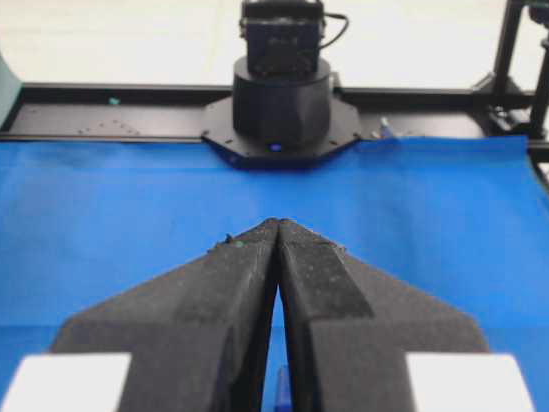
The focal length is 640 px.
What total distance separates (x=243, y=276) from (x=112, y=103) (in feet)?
2.707

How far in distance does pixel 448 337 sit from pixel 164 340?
3.8cm

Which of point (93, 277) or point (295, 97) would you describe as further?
point (295, 97)

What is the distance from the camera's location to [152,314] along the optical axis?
93 millimetres

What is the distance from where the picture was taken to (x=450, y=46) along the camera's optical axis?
2.700 metres

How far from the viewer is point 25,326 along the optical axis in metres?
0.521

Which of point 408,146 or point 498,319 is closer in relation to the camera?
point 498,319

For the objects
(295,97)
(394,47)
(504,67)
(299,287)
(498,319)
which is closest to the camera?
(299,287)

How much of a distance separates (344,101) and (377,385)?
0.847 metres

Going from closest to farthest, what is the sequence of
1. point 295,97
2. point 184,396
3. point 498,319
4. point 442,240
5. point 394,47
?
point 184,396, point 498,319, point 442,240, point 295,97, point 394,47

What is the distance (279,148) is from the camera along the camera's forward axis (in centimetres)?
73.8

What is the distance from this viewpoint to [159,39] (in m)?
2.829

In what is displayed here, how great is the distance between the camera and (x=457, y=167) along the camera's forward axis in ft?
2.447

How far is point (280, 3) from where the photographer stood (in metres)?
0.711

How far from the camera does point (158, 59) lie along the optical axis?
262.4 centimetres

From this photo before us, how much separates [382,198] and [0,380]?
412 mm

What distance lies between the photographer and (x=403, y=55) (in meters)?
2.615

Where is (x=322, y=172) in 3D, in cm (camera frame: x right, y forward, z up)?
(5.5, 73.3, 3.9)

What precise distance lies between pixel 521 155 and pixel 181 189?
40.2 centimetres

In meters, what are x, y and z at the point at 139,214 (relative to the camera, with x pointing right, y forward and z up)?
(-0.140, 0.661, -0.009)

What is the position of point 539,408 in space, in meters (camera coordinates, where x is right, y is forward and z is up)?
(0.193, 0.462, -0.148)

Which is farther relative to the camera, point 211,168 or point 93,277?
point 211,168
